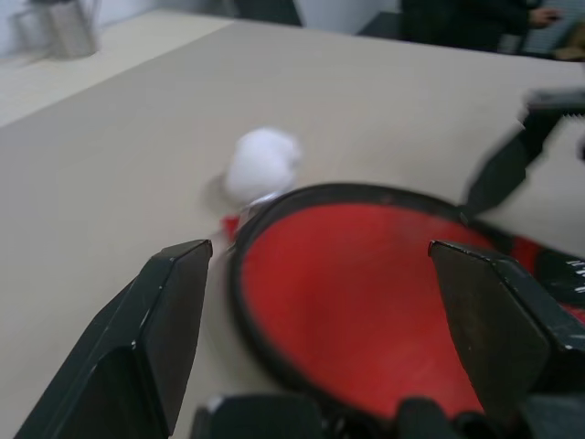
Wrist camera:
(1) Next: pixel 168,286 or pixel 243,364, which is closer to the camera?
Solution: pixel 168,286
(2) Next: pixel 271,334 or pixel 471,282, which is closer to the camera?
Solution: pixel 471,282
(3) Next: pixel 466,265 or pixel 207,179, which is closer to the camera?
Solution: pixel 466,265
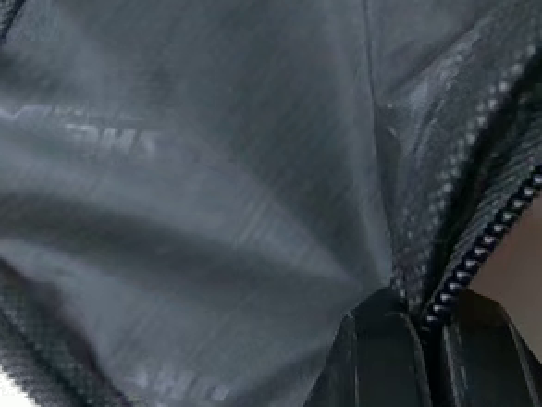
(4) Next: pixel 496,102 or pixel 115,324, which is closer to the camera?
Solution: pixel 496,102
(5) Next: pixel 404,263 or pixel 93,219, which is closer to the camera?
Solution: pixel 404,263
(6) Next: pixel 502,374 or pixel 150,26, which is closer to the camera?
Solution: pixel 502,374
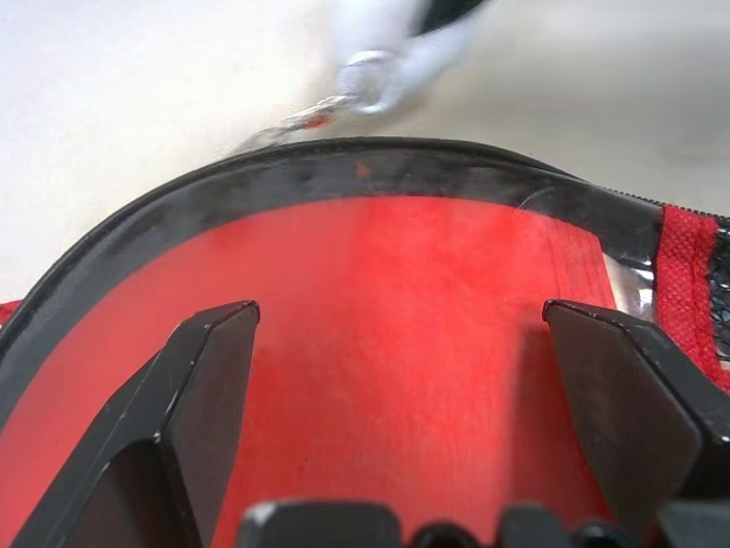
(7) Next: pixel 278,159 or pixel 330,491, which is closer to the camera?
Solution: pixel 330,491
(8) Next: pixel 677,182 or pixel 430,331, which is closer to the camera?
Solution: pixel 430,331
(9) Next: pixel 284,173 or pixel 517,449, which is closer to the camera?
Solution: pixel 517,449
